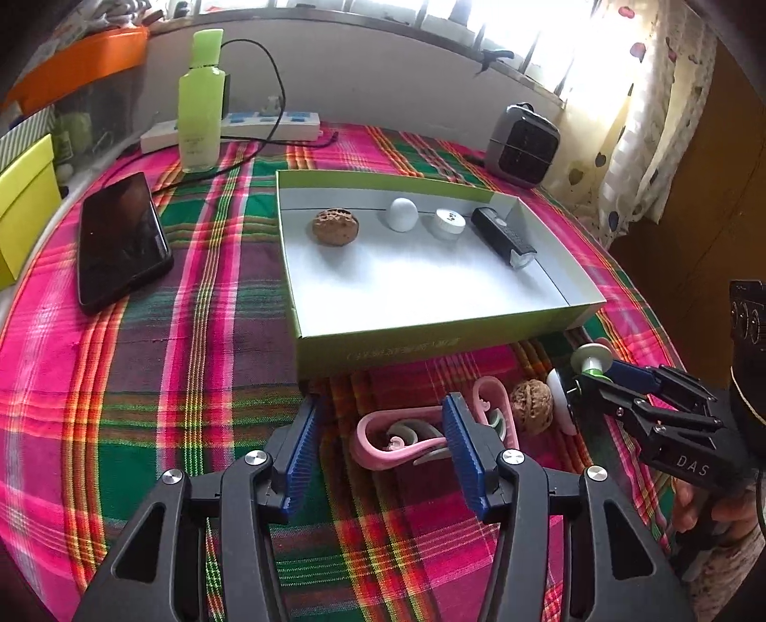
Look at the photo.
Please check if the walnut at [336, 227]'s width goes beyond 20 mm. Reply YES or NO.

YES

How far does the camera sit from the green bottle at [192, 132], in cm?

19.2 cm from the camera.

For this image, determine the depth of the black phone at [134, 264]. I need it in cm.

I'd say 13.4 cm.

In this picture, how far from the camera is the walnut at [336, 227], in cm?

The walnut at [336, 227] sits about 17.6 cm away.

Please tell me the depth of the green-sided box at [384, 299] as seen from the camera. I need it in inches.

6.9 in or so.

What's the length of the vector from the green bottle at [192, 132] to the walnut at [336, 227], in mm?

My estimate is 197 mm.

